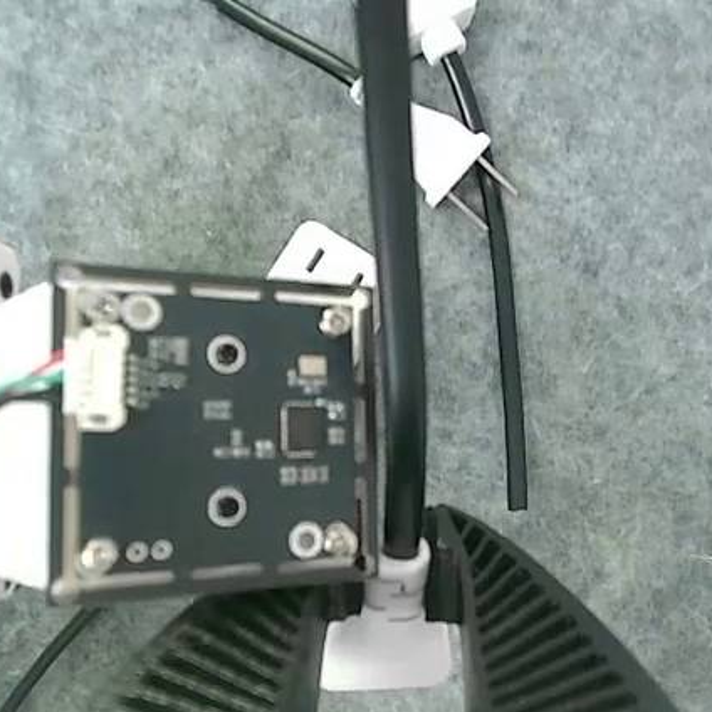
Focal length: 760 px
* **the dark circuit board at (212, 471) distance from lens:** 9.9cm
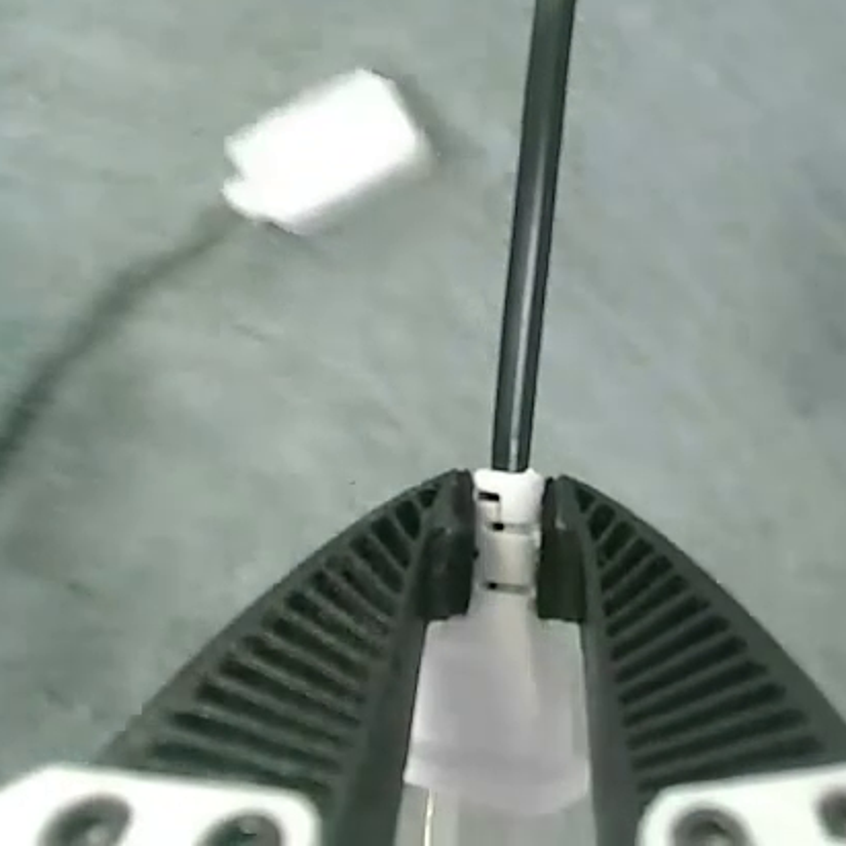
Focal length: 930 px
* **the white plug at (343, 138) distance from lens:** 28.7cm
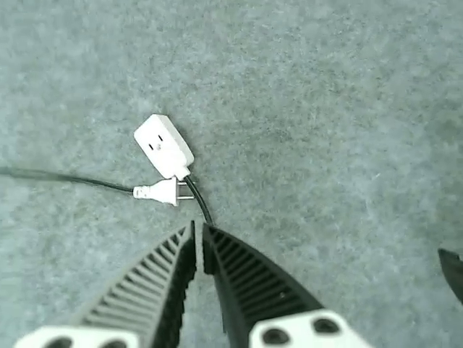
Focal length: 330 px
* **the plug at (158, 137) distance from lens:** 25.1cm
